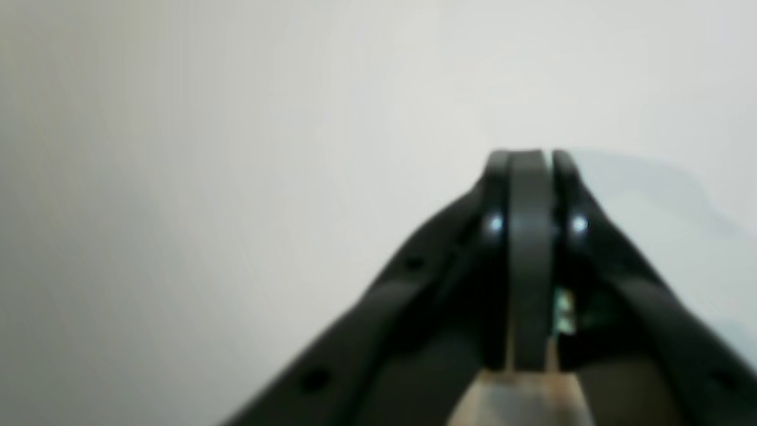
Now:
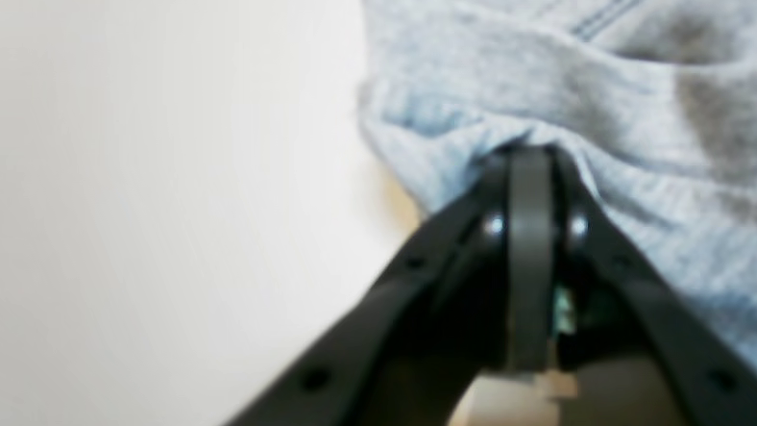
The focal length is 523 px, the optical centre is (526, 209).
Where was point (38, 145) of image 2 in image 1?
out of view
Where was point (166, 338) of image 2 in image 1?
out of view
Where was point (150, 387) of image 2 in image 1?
out of view
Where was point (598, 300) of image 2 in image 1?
on the gripper
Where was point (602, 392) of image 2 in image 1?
on the gripper
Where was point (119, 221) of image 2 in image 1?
out of view
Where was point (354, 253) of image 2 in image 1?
out of view
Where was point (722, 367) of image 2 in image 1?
on the gripper
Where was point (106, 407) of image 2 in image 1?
out of view
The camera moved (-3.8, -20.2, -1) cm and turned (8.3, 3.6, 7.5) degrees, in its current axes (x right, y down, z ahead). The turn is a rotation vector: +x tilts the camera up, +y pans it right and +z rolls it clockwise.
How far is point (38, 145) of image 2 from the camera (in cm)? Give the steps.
In image 1: out of view, so can't triangulate
Depth ≈ 17.9 cm
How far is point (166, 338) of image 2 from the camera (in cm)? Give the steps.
In image 1: out of view, so can't triangulate
Depth ≈ 16.9 cm
